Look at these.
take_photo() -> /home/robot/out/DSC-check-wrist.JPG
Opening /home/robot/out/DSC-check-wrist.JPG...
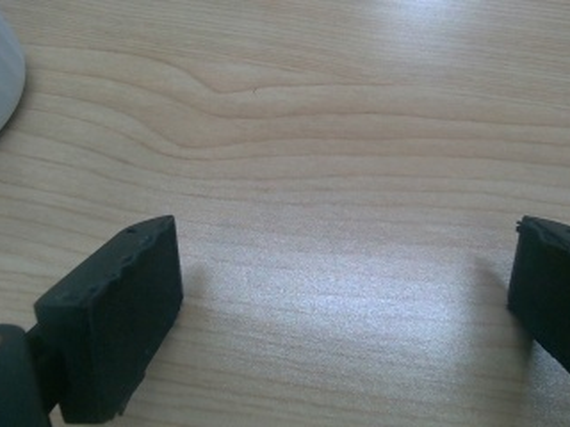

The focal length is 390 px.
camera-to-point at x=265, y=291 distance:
0.103 m.
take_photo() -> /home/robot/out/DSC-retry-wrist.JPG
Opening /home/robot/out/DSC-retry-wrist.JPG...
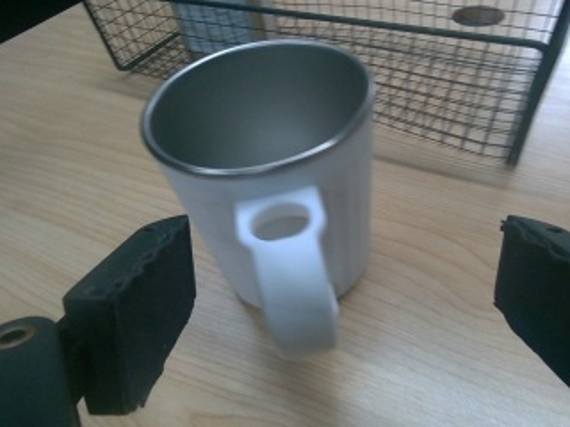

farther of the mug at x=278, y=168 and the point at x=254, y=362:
The point at x=254, y=362.
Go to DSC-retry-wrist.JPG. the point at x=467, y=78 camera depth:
0.300 m.
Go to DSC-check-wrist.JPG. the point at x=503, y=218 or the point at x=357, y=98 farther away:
The point at x=357, y=98.
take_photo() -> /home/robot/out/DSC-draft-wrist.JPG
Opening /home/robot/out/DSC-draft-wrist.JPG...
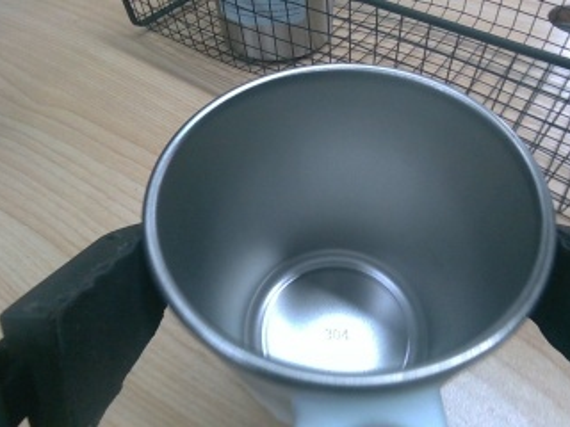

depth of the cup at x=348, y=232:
0.131 m.
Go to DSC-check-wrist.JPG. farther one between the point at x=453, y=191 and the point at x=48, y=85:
The point at x=48, y=85.
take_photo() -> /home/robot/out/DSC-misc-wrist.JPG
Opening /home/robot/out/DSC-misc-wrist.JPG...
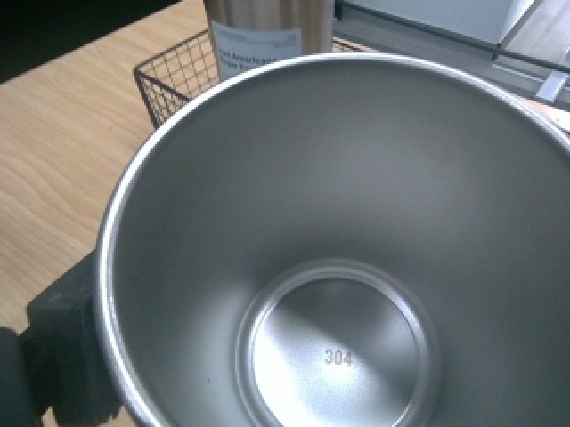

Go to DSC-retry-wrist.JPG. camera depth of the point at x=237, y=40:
0.322 m.
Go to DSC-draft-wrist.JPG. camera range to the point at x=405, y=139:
0.100 m.
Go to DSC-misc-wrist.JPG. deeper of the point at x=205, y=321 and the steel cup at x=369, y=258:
The steel cup at x=369, y=258.
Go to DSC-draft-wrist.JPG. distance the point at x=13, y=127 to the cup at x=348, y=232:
0.252 m.
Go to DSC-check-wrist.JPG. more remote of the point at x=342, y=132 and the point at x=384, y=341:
The point at x=342, y=132.
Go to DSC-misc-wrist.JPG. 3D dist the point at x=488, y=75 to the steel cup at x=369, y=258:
1.732 m.
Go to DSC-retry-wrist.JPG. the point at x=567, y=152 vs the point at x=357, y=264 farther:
The point at x=567, y=152.
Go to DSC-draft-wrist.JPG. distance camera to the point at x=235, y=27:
0.272 m.
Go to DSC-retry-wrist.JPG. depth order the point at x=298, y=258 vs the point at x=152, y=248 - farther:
The point at x=298, y=258.
